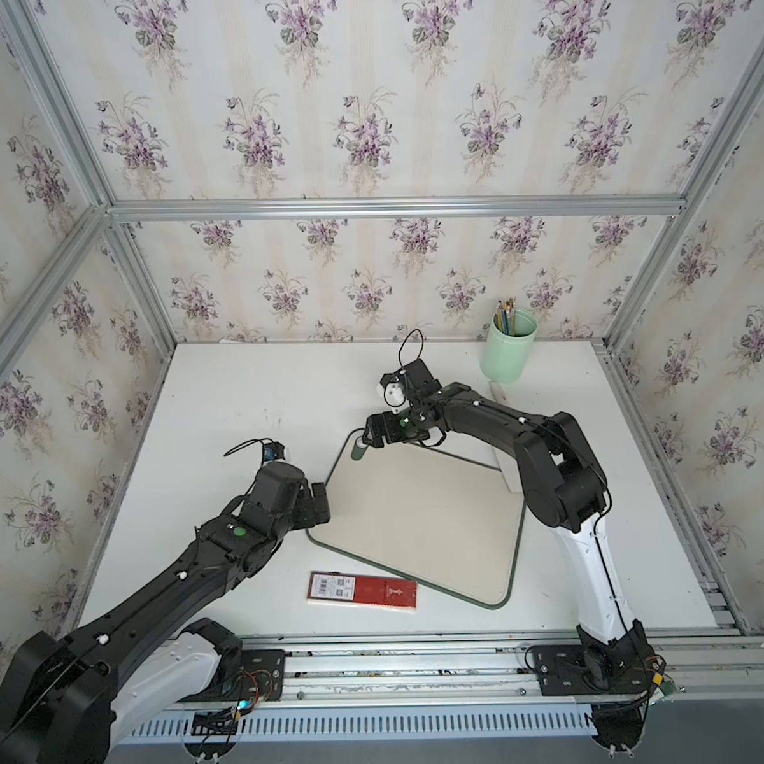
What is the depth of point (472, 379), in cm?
114.8
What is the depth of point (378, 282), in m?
1.150
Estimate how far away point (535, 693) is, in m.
0.740
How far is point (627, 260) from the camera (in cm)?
109.3
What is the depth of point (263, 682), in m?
0.731
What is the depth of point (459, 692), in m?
0.736
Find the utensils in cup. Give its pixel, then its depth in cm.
(505, 311), 105.0 cm
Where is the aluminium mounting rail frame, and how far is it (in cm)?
(337, 670), 76.1 cm
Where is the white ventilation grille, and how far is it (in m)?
(255, 722), 0.710 m
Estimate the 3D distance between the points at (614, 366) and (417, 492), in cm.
67.1
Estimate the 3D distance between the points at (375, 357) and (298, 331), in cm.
21.8
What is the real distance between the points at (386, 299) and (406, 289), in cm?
5.9
